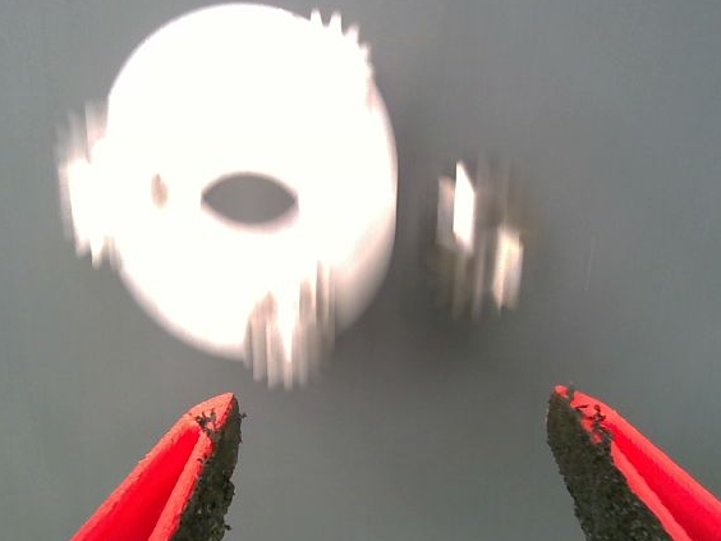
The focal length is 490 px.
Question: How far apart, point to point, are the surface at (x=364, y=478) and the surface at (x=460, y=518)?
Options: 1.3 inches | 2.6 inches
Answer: 2.6 inches

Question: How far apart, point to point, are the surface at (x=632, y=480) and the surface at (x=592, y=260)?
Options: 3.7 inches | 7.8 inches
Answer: 7.8 inches

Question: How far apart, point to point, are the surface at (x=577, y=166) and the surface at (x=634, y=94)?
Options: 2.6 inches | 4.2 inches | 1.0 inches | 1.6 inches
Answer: 1.6 inches

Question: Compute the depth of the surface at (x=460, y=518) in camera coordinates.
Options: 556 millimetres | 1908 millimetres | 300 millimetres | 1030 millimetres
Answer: 300 millimetres

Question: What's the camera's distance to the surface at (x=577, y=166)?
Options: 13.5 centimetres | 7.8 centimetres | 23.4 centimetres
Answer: 23.4 centimetres

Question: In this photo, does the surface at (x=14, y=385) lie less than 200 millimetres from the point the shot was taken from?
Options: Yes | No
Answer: No

